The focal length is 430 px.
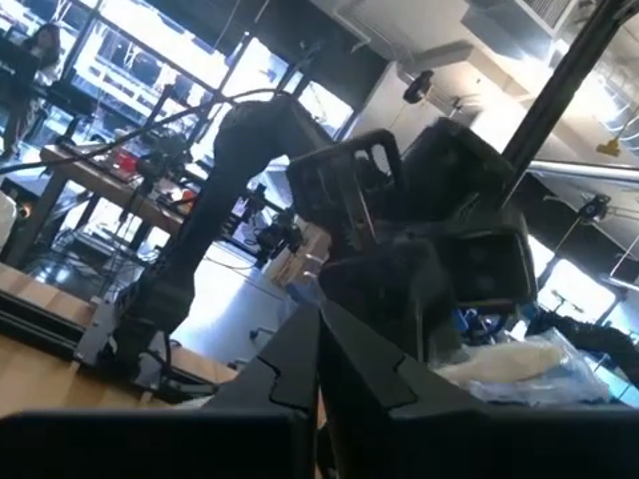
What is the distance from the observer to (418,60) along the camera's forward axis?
4.657 m

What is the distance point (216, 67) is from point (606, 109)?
325.0cm

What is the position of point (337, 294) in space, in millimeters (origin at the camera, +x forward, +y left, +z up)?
(231, -9, -29)

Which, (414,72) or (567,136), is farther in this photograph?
(414,72)

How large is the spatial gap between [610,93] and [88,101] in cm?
392.8

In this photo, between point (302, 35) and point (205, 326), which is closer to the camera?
point (205, 326)

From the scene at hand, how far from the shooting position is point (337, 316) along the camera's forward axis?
96mm

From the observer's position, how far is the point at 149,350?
60.9cm

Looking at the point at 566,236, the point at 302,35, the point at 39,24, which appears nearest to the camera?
the point at 39,24

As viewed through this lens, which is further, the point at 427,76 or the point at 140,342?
the point at 427,76

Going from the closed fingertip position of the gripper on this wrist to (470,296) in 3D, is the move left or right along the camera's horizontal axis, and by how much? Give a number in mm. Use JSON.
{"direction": "right", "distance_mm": 86}

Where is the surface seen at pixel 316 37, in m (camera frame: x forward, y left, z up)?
(4.497, 0.044, 2.094)

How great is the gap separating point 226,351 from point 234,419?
2.920 m

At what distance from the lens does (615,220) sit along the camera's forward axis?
16.922 ft

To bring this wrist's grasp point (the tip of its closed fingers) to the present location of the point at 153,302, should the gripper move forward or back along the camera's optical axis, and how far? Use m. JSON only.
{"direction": "forward", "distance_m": 0.460}

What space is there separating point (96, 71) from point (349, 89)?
2.539 m

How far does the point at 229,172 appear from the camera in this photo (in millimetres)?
559

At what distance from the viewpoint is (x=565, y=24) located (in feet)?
9.033

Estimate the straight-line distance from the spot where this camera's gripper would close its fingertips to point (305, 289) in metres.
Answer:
2.973

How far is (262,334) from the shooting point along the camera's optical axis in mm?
3434

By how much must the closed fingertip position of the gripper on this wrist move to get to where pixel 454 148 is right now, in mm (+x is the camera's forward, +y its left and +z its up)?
(183, -88, 80)

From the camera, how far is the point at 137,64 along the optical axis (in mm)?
3855

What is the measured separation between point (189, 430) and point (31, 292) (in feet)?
2.524

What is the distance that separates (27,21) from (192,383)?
4287mm

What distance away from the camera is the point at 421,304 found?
8.66 inches

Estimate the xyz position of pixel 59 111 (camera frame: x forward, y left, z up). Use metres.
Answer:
(3.456, 2.203, 1.090)

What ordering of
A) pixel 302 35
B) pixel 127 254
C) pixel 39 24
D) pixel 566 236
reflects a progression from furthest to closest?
1. pixel 566 236
2. pixel 302 35
3. pixel 39 24
4. pixel 127 254
